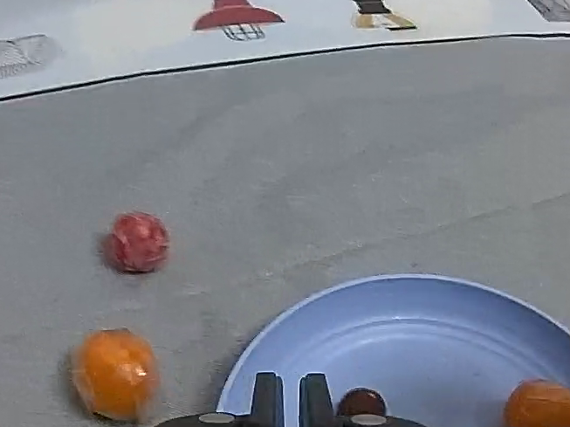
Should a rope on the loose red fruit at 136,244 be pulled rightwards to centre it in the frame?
yes

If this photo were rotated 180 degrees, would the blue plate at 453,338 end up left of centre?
yes

